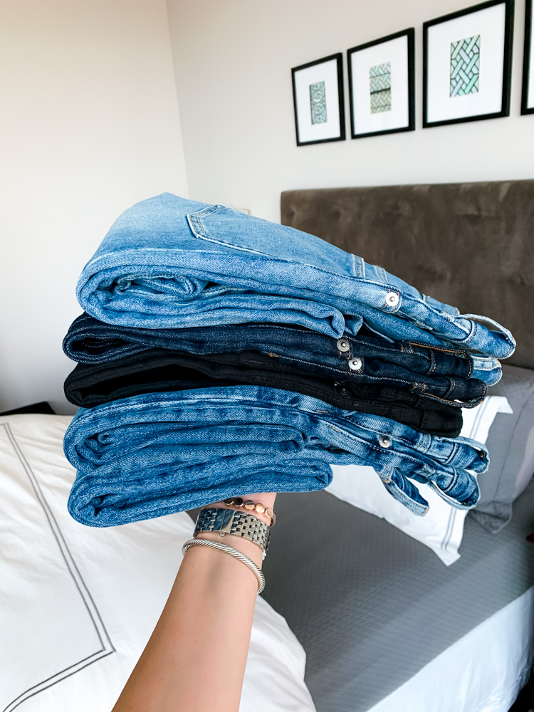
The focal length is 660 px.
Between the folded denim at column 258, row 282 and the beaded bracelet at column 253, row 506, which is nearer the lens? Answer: The folded denim
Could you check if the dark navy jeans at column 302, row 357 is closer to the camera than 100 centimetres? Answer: Yep
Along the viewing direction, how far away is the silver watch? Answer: 53.2 centimetres
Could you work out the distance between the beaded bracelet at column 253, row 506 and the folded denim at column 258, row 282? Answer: 19.7 centimetres
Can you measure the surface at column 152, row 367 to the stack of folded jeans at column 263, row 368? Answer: 8.4 centimetres
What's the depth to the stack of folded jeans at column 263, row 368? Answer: 50.1 centimetres
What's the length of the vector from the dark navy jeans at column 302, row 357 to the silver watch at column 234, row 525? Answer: 15.1 centimetres
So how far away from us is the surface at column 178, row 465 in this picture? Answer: 53.3 centimetres
